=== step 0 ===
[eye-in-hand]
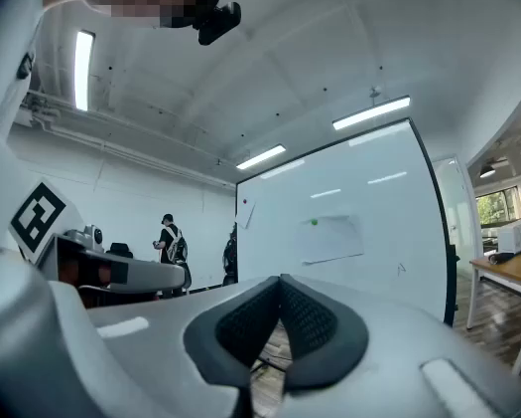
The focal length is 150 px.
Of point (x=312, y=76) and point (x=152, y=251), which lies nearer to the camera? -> Point (x=312, y=76) is in front.
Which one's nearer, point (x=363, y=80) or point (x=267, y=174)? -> point (x=267, y=174)
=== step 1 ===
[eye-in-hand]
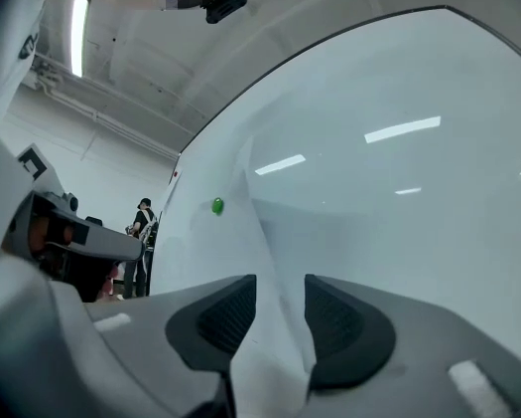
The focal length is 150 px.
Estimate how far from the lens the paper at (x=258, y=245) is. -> Somewhere near 0.2 m.
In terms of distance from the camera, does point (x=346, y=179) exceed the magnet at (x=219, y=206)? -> no
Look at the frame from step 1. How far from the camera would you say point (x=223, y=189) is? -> 0.3 m.
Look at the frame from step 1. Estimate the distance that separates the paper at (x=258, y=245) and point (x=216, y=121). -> It comes to 0.5 m.
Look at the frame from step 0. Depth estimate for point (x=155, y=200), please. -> Close to 2.8 m.
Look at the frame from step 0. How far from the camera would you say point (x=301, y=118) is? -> That's 2.8 m.
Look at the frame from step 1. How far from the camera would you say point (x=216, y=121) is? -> About 0.5 m.
